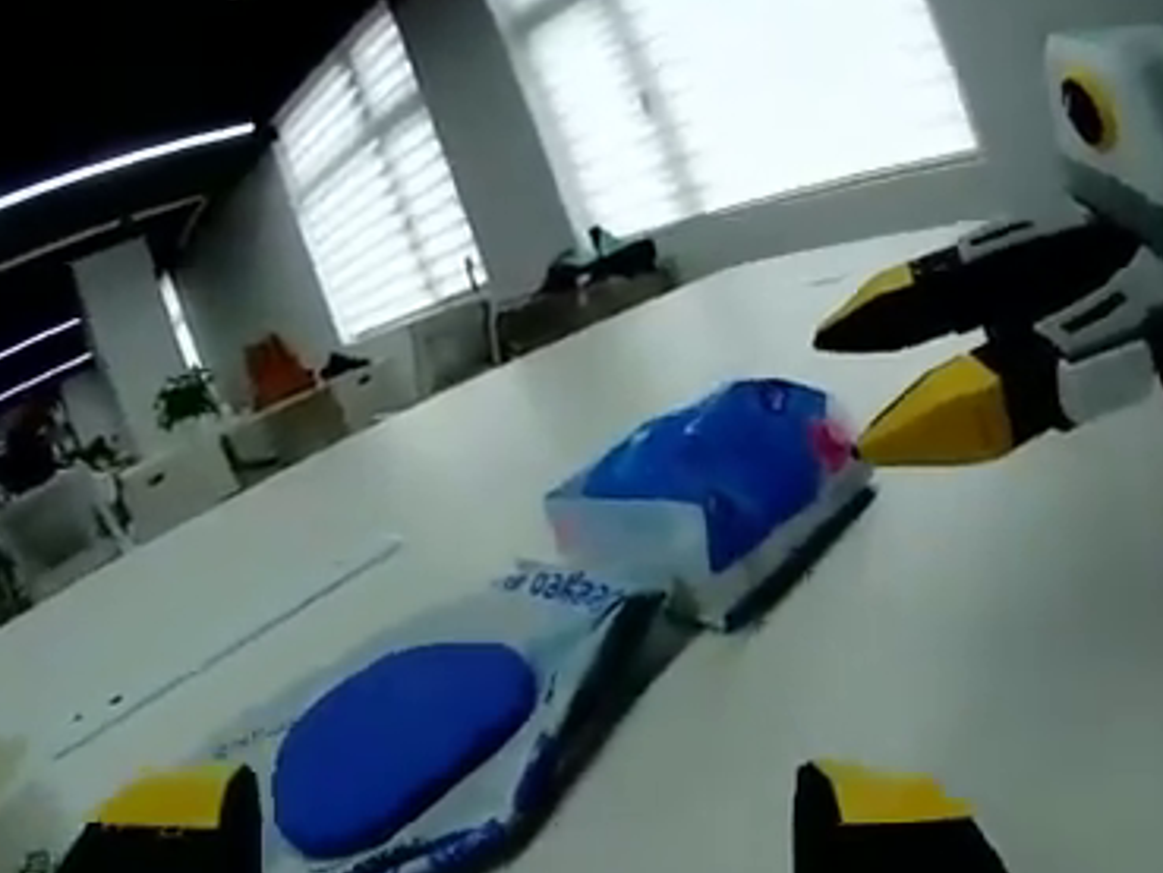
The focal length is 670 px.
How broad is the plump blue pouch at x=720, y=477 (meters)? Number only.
0.085
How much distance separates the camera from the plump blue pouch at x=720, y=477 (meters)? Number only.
0.263
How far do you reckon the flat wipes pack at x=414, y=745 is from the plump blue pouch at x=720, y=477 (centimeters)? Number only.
15.6
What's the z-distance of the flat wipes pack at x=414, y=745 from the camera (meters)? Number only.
0.217
